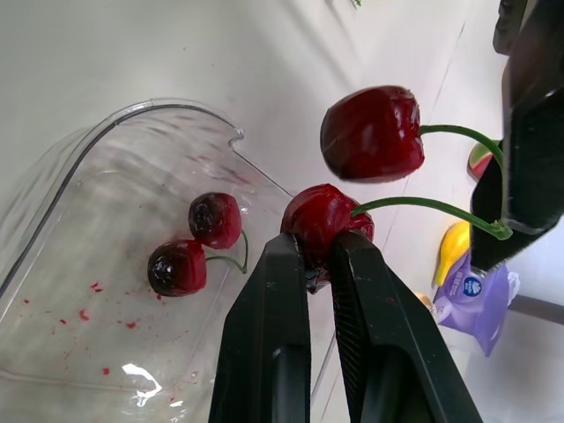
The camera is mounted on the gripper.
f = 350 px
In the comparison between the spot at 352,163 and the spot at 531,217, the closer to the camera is the spot at 531,217.
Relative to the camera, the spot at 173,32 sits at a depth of 17.9 cm.
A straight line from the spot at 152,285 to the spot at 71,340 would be 4.2 cm long.
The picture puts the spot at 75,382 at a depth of 16.3 cm.
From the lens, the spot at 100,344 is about 16.9 cm away.
